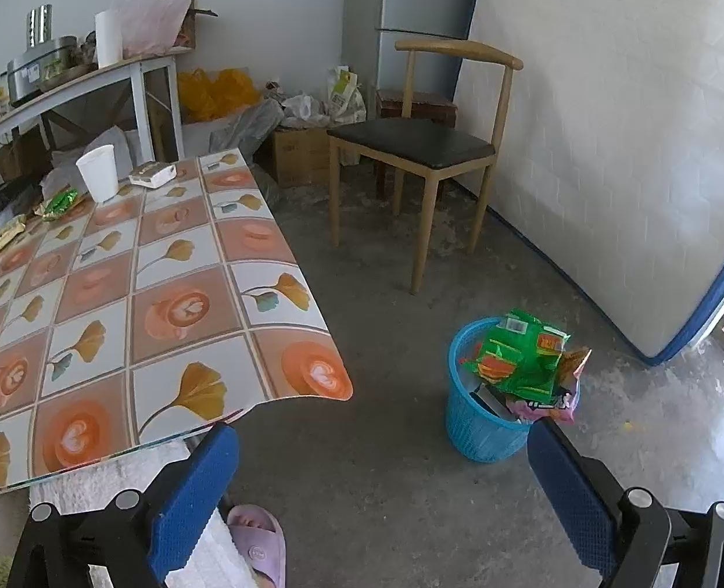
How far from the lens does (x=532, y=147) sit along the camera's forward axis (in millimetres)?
1161

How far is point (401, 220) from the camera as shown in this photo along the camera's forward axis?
54.29 inches

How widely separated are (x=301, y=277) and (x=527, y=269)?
1.046 m

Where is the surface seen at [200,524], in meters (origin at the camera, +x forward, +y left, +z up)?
(0.074, 0.045, -0.060)

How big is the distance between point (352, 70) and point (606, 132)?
1.473 metres

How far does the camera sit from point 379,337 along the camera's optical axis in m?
0.909

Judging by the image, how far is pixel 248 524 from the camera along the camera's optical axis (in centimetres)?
51.2

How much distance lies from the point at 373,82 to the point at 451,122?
1.892ft

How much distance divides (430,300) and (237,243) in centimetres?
74.8

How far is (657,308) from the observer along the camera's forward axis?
78.6 centimetres

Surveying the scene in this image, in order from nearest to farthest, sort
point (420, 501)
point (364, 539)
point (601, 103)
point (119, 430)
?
1. point (119, 430)
2. point (364, 539)
3. point (420, 501)
4. point (601, 103)

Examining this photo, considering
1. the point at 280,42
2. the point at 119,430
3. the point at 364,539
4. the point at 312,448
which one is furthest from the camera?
the point at 280,42

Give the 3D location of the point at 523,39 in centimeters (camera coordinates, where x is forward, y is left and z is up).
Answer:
(104.4, -61.4, 103.3)

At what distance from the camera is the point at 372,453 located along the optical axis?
0.665 metres

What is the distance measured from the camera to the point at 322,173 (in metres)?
1.621

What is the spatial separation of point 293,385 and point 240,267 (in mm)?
146

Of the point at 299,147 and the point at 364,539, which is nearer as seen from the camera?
the point at 364,539

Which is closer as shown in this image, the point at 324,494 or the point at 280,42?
the point at 324,494

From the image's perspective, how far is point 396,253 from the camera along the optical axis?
120.3cm

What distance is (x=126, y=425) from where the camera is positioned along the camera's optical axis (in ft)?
0.611

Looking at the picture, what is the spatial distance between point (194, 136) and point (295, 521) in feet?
5.454

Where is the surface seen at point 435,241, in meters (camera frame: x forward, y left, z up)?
(1.268, -0.263, 0.190)

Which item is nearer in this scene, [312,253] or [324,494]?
[324,494]
